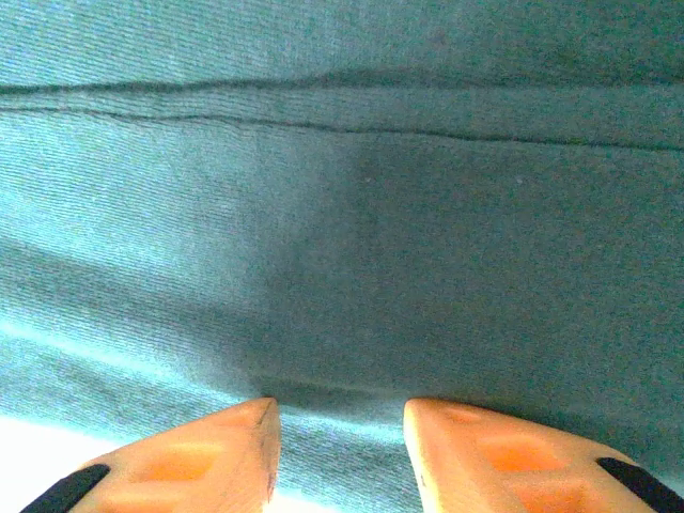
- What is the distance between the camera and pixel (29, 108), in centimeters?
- approximately 8.0 centimeters
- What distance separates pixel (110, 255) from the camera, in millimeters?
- approximately 87 millimeters
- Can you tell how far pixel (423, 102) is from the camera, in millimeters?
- approximately 66 millimeters
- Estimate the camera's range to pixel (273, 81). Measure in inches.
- approximately 2.7 inches
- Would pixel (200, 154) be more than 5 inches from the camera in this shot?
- no
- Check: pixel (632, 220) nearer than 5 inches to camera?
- yes
